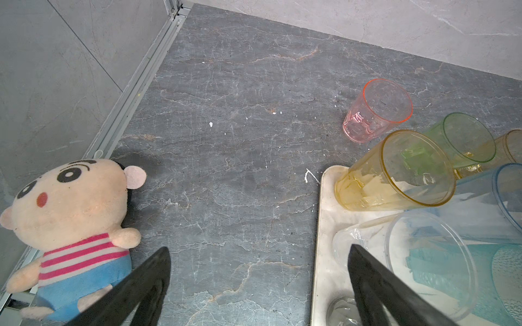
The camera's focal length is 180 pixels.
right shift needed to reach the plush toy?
no
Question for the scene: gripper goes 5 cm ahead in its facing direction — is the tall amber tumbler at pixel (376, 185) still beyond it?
yes
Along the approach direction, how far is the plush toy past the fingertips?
around 9.0 cm
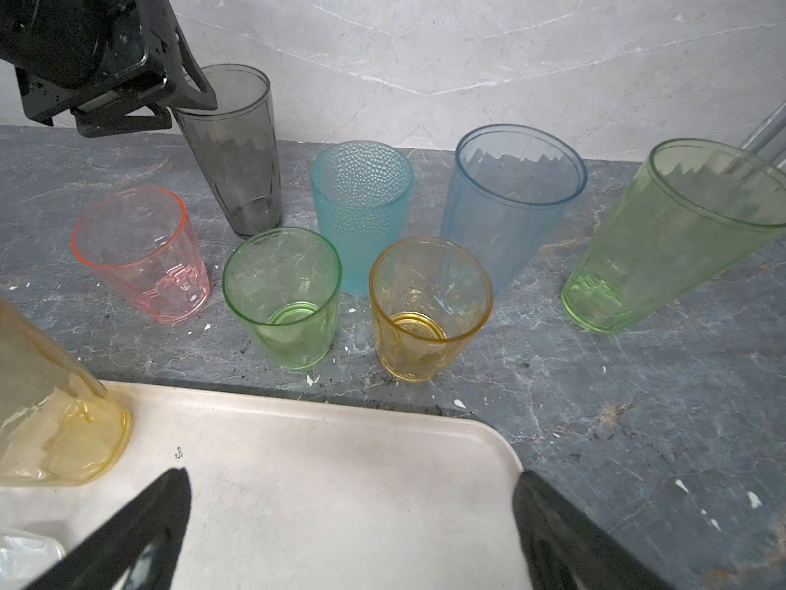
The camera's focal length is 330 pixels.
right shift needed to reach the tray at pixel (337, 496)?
no
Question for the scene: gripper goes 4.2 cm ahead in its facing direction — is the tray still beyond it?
yes
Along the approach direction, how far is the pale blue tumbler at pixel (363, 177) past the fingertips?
around 23.3 cm
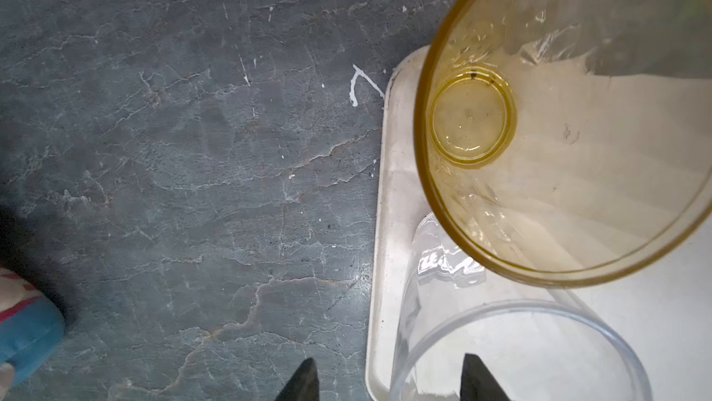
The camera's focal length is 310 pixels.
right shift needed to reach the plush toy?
no
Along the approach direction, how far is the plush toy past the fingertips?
around 10.6 cm
